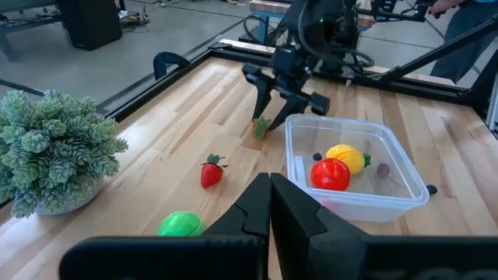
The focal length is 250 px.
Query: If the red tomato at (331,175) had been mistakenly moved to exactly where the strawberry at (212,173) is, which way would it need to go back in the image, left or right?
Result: Right
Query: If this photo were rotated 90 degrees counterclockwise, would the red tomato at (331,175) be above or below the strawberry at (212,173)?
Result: Above
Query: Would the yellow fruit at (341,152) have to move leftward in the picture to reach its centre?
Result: Yes
